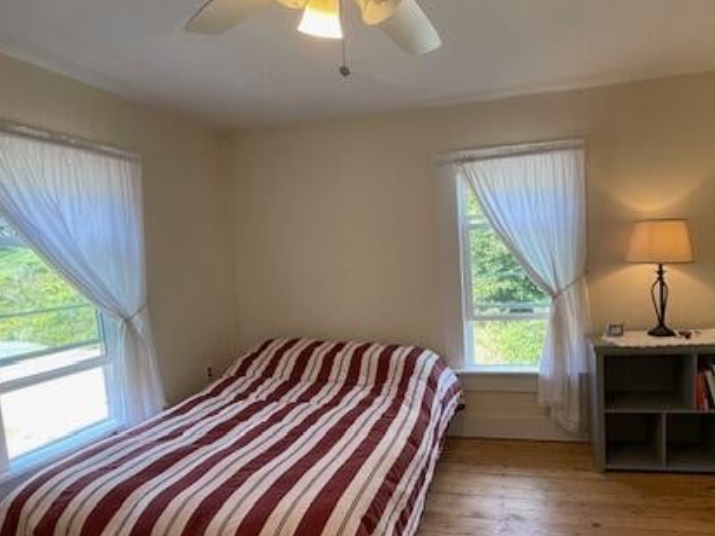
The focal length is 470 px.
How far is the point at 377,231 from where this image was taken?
10.6 ft

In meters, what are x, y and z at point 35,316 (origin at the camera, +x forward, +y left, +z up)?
(2.43, 1.46, -0.24)

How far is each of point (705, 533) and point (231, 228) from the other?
132 inches

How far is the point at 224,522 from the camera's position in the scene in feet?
4.79

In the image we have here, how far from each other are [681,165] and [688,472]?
5.63 feet

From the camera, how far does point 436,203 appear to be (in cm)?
305

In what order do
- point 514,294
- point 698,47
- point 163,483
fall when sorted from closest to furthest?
point 163,483, point 698,47, point 514,294

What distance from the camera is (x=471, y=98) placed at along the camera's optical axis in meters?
2.89

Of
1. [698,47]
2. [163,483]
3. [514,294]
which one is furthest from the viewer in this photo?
[514,294]

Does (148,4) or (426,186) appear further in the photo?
(426,186)

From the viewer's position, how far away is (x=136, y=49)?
2270mm

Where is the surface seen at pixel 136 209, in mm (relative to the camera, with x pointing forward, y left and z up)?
(2796, 1170, 309)

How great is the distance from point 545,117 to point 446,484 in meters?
2.22

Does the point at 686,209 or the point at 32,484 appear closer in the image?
the point at 32,484

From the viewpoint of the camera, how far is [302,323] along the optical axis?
3487 mm

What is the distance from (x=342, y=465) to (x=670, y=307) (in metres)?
2.13

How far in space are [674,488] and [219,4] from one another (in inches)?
111

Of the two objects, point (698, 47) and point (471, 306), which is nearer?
point (698, 47)

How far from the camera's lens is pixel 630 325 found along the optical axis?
2.66 metres

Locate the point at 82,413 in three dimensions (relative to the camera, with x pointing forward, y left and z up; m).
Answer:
(2.58, 1.36, -0.75)

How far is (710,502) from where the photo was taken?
201 centimetres

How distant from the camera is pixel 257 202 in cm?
356

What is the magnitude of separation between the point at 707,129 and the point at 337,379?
101 inches
